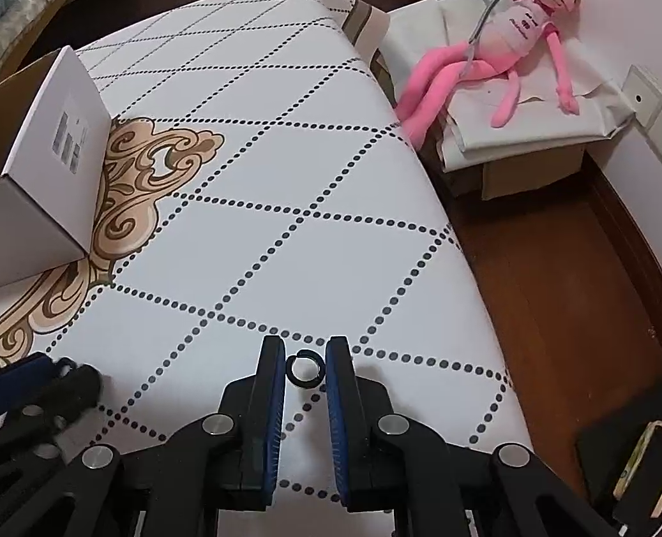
Q: How far does the spot at column 442, row 99 lie from the point of view of this shot? No need to be exact.
A: approximately 53 cm
Q: Is the camera closer to the spot at column 517, row 259 than to the spot at column 233, row 60? Yes or no?
A: no
Q: Has the pink plush toy at column 505, row 32 got more than 22 cm of space between it and the camera? Yes or no?
A: yes
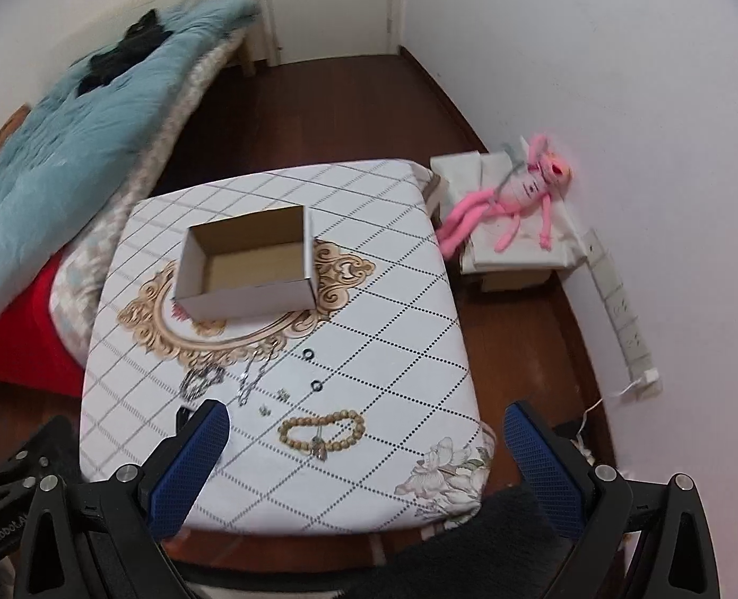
Q: How far does the spot at column 535, row 322 lie from the point of view of this shot? No need to be exact.
A: approximately 88 cm
Q: Is the camera closer to the spot at column 274, row 340 than to the pink plush toy at column 518, row 195? Yes or no?
A: yes
Q: Has the empty white cardboard box at column 250, row 264 got more than 18 cm of space between it and the camera? Yes or no?
A: yes
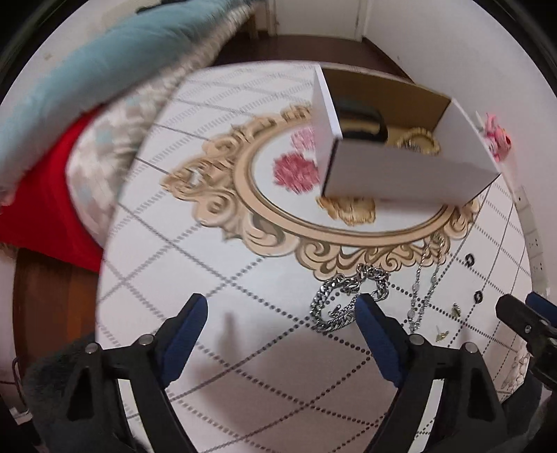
Q: How far does the spot at column 302, row 160 lie from the point of view of this shot? No need to be exact.
A: approximately 20 cm
Q: Is the camera closer to the spot at column 157, row 128 than to the spot at column 369, row 335? Yes or no?
A: no
Q: Has the spot at column 422, row 249 got more than 8 cm of space between it and the camera? Yes or no?
A: yes
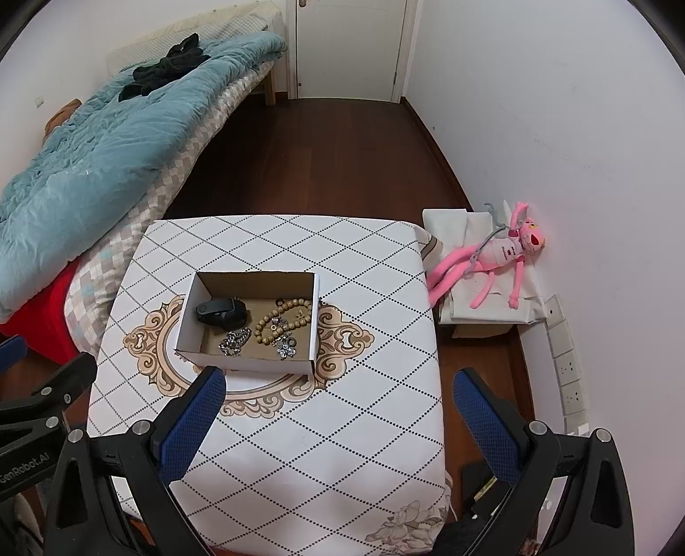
Q: How far does the watch at column 221, row 312 lie from the point of view of this shot? No need to be exact.
A: approximately 34 cm
Q: Is the camera closer to the spot at column 234, row 80 than to the pink plush toy at column 494, row 256? Yes or no?
A: no
Q: Has the spot at column 303, row 389 got more than 60 cm of space between it and the camera? Yes or no?
A: no
